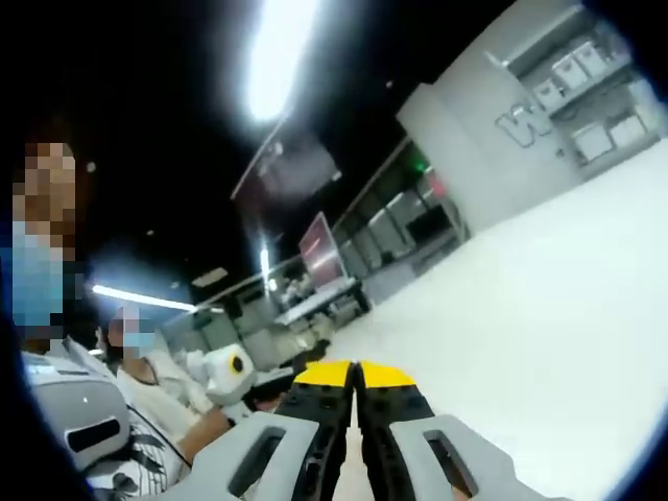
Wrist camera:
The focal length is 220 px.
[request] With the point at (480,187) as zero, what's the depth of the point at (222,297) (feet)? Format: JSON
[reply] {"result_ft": 7.4}
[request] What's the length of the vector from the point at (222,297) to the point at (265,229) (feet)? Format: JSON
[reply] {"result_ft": 14.8}
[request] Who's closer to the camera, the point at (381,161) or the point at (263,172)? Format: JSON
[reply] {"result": "point at (263,172)"}
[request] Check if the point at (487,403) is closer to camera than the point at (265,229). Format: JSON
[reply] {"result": true}
